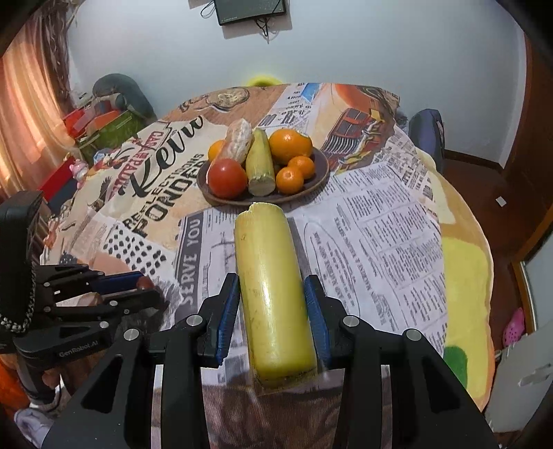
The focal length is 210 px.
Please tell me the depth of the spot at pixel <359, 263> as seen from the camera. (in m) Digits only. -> 0.195
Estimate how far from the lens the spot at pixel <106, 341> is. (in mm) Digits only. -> 94
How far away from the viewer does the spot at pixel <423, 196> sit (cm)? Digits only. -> 23.6
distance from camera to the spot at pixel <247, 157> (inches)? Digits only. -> 10.7
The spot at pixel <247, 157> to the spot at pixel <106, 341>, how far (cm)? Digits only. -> 25.6
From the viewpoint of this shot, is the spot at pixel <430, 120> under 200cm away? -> Yes.
